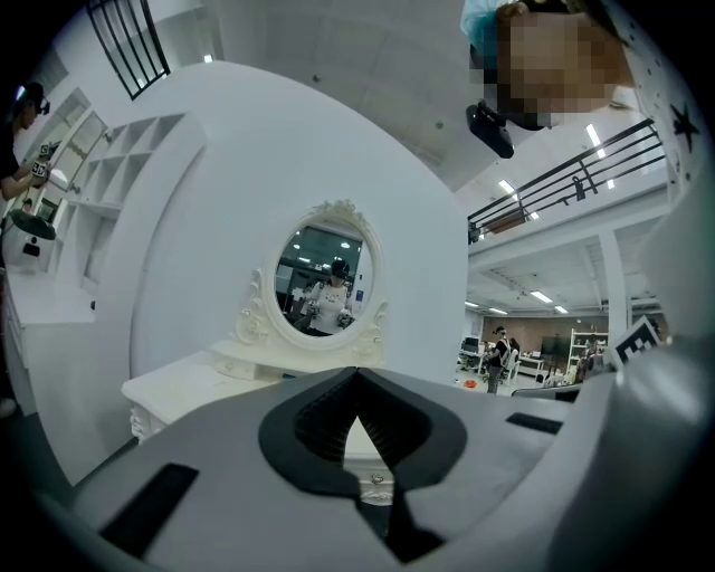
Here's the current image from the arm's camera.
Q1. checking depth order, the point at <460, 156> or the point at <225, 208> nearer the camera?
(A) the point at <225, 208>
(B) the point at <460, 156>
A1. A

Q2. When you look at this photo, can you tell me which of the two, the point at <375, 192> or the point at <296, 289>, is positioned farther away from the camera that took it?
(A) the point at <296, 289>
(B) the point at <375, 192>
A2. B

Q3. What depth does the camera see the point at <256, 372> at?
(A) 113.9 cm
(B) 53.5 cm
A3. B

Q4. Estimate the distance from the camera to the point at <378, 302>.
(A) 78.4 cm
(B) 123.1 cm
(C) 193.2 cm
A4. A

